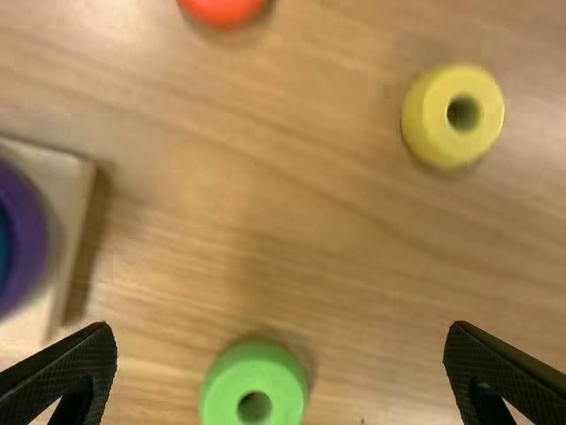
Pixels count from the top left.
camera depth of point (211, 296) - 173 millimetres
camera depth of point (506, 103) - 186 millimetres
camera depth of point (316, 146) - 173 millimetres
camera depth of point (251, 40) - 164 millimetres
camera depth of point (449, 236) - 189 millimetres
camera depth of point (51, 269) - 144 millimetres
